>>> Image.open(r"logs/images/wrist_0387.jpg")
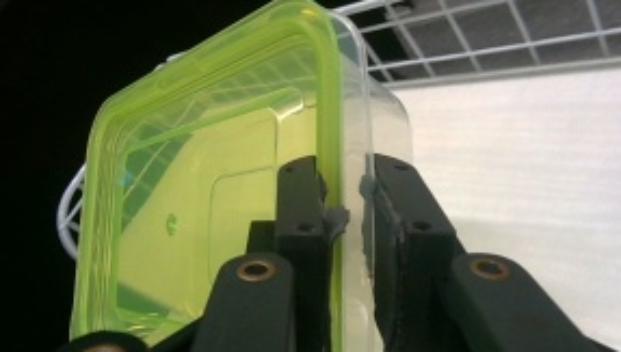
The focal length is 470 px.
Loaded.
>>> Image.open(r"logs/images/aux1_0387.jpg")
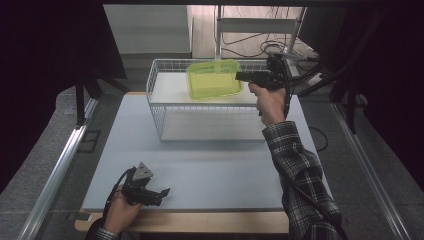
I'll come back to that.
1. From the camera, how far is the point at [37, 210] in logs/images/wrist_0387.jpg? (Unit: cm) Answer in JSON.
{"estimate_cm": 107.8}
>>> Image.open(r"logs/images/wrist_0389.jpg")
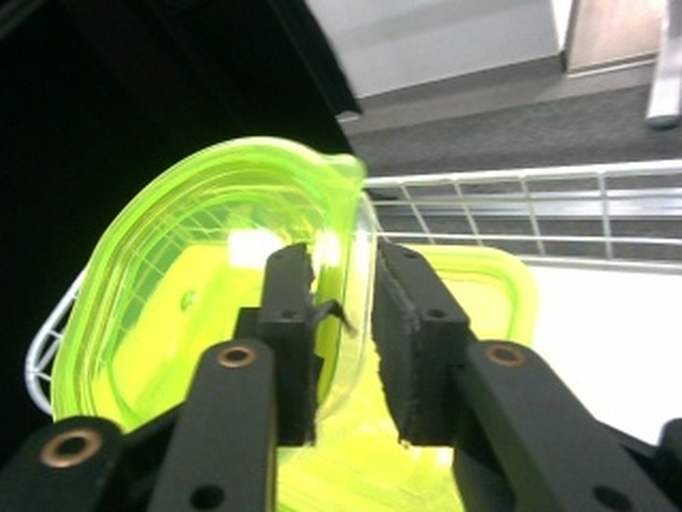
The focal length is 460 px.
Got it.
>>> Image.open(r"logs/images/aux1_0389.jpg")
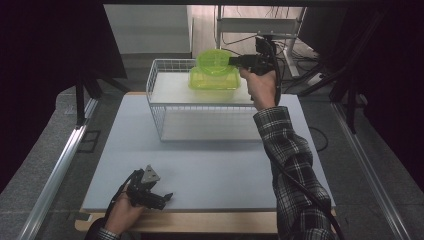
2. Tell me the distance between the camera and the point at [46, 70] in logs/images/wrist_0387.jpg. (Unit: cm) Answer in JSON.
{"estimate_cm": 105.1}
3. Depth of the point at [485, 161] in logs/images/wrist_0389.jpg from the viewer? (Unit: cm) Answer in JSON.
{"estimate_cm": 146.2}
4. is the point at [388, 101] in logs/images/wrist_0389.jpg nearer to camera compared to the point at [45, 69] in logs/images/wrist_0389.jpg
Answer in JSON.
{"estimate": false}
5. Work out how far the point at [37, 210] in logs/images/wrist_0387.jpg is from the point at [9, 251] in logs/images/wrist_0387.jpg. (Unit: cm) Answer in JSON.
{"estimate_cm": 10.6}
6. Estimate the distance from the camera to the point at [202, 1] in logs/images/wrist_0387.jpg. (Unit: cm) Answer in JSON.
{"estimate_cm": 131.4}
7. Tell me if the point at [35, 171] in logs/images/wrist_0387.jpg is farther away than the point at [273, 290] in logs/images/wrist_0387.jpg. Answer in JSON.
{"estimate": true}
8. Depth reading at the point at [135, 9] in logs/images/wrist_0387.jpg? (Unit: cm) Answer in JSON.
{"estimate_cm": 118.2}
